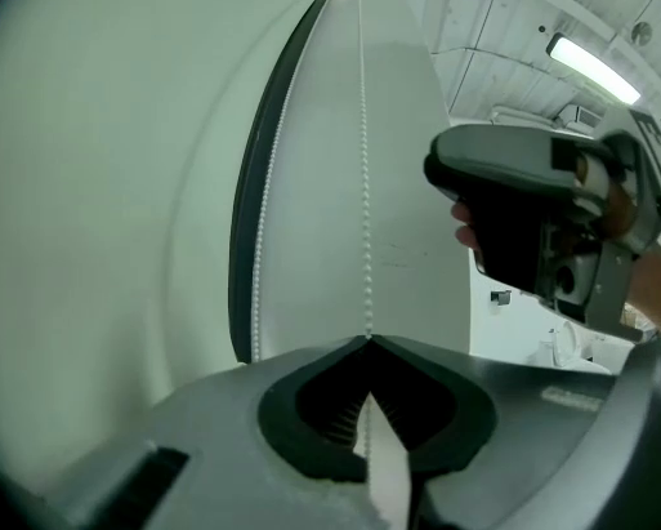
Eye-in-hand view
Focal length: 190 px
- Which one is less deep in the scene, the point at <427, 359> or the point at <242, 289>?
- the point at <427, 359>
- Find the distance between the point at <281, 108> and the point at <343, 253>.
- around 9 inches
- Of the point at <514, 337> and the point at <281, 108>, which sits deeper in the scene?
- the point at <514, 337>
